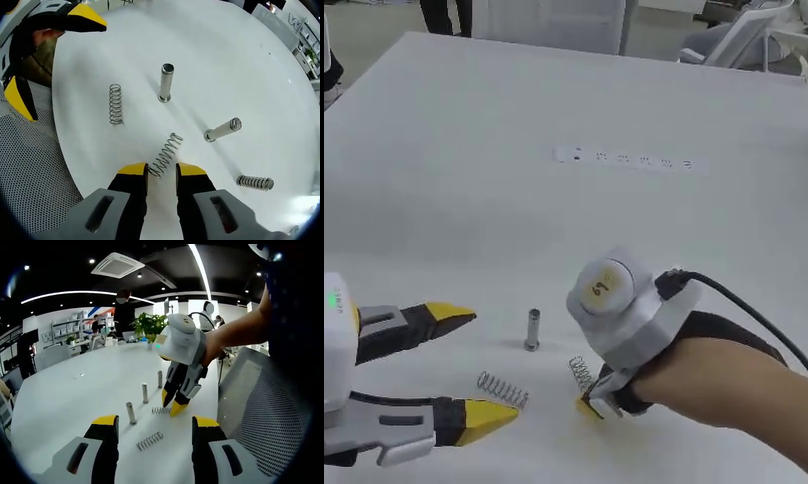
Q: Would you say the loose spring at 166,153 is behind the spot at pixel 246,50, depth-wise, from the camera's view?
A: no
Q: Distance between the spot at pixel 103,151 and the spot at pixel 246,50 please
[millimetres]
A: The actual distance between the spot at pixel 103,151 and the spot at pixel 246,50 is close to 378 mm.
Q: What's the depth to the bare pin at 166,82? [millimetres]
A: The estimated depth of the bare pin at 166,82 from the camera is 114 mm.
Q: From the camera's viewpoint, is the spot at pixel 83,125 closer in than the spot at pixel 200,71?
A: yes
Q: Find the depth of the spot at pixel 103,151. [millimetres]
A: The range from the camera to the spot at pixel 103,151 is 128 mm.
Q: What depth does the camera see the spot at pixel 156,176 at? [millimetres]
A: From where the picture was taken, the spot at pixel 156,176 is about 122 mm away.
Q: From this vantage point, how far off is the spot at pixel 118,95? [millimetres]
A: Along the camera's viewing axis, the spot at pixel 118,95 is 151 mm out.
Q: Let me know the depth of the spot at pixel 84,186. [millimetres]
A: The image puts the spot at pixel 84,186 at a depth of 112 mm.
